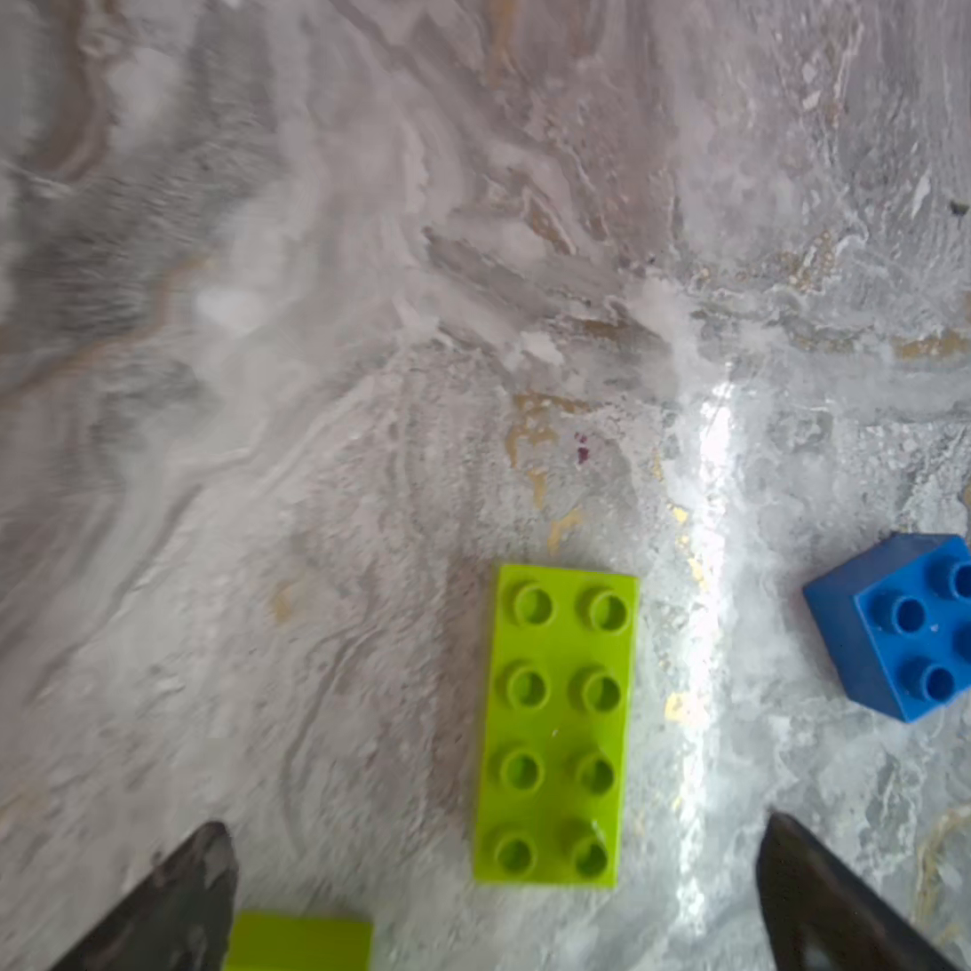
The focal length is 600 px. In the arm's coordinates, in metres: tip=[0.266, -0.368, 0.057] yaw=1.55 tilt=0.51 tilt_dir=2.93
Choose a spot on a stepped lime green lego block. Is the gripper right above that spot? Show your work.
Stepped lime green lego block: at (548, 807)
Going straight down, the gripper lands at: (483, 764)
Gap right in the image ≈ 0.014 m
Gap up in the image ≈ -0.010 m
Image right, in the arm's axes = (cos(yaw), sin(yaw)) = (cos(1.55), sin(1.55)) = (0.021, 1.000)
Image up, in the arm's axes = (-sin(yaw), cos(yaw)) = (-1.000, 0.021)
Move = gap right * image right + gap up * image up = 0.014 * (0.021, 1.000) + (-0.010) * (-1.000, 0.021) = (0.010, 0.014) m
Target = tip + move = (0.266, -0.368) + (0.010, 0.014) = (0.276, -0.354) m
Distance to move = sqrt(0.010^2 + 0.014^2) = 0.017 m
Lined up (within 0.02 m)? 0.017 < 0.02, so yes
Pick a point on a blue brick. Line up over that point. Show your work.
Blue brick: at (904, 615)
Going straight down, the gripper lands at: (483, 764)
Gap right in the image ≈ 0.098 m
Gap up in the image ≈ 0.027 m
Image right, in the arm's axes = (cos(yaw), sin(yaw)) = (cos(1.55), sin(1.55)) = (0.021, 1.000)
Image up, in the arm's axes = (-sin(yaw), cos(yaw)) = (-1.000, 0.021)
Move = gap right * image right + gap up * image up = 0.098 * (0.021, 1.000) + 0.027 * (-1.000, 0.021) = (-0.025, 0.099) m
Target = tip + move = (0.266, -0.368) + (-0.025, 0.099) = (0.241, -0.269) m
Distance to move = sqrt((-0.025)^2 + 0.099^2) = 0.102 m
Lined up before moving (within 0.02 m)? 0.102 >= 0.02, so no
